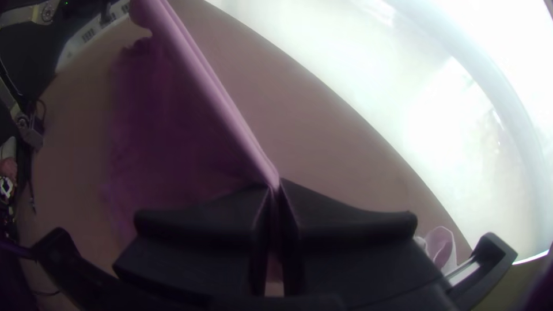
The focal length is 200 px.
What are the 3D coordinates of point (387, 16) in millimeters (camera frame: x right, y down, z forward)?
(222, -232, 303)

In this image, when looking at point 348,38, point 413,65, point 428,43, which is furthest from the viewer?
point 348,38

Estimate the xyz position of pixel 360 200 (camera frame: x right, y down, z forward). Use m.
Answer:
(0.122, 0.100, 0.258)

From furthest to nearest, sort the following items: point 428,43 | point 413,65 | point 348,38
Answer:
point 348,38, point 413,65, point 428,43

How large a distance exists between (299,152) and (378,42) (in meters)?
0.296

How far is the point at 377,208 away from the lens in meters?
0.252

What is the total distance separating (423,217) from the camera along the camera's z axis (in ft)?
0.800

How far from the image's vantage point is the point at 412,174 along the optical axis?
277mm

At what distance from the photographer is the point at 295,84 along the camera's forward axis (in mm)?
338

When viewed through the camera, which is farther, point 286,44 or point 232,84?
point 286,44

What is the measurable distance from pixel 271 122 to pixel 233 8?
0.380 meters

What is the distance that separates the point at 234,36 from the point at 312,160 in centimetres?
30.6

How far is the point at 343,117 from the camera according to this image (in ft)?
1.035

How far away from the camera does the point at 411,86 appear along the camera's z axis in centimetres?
33.8

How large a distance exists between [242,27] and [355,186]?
397 millimetres

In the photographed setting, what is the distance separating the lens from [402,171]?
279 mm

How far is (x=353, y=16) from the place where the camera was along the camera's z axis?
1.187 ft

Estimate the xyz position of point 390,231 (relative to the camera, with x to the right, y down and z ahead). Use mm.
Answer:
(27, 23, 37)

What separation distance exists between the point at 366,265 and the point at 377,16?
436mm

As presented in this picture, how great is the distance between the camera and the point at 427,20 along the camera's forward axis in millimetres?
238

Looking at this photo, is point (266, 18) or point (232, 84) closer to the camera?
point (232, 84)

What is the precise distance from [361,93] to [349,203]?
0.203 m
